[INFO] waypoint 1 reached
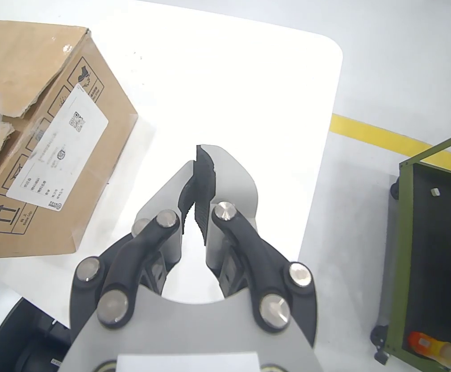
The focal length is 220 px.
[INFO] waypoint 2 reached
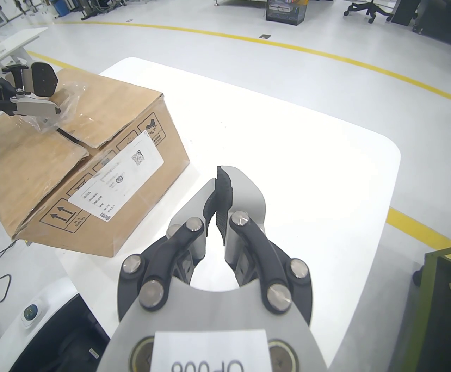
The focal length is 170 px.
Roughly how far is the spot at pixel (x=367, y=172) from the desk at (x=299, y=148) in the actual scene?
Close to 0.139 m.
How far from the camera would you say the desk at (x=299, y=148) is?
Approximately 0.361 m.
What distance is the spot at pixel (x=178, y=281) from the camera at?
About 0.064 m.
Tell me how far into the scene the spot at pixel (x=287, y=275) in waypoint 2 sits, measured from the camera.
Approximately 0.068 m.
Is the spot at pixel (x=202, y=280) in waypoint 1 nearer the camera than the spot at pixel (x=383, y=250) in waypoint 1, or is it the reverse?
The spot at pixel (x=202, y=280) in waypoint 1, it seems.
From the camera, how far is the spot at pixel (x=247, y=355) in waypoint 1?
The camera is 0.055 m from the spot at pixel (x=247, y=355) in waypoint 1.
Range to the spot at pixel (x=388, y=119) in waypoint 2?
That's 1.140 m.
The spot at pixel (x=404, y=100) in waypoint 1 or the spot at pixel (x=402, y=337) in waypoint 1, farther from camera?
That would be the spot at pixel (x=404, y=100) in waypoint 1.
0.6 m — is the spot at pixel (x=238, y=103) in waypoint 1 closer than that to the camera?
yes
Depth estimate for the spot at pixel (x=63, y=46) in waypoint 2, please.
Maybe 2.772 m.
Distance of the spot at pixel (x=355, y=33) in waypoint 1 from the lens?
About 1.213 m.
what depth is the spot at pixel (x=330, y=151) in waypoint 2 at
Its depth is about 0.347 m.
